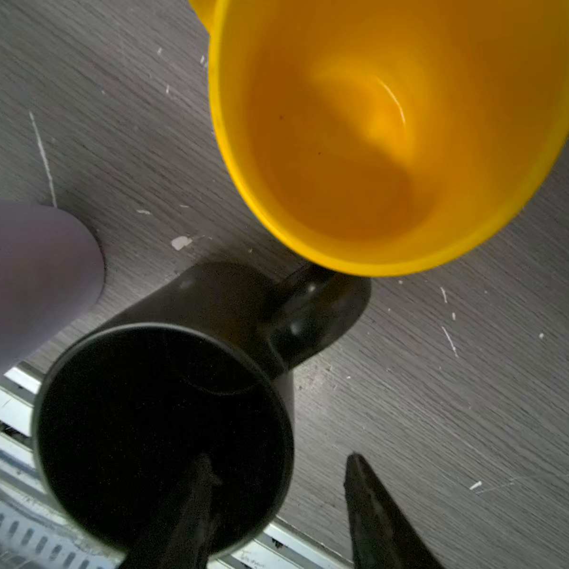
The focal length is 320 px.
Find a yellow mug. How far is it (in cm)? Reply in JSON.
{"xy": [393, 113], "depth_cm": 15.4}
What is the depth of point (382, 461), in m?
0.21
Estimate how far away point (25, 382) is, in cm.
20.3
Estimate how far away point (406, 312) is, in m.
0.18
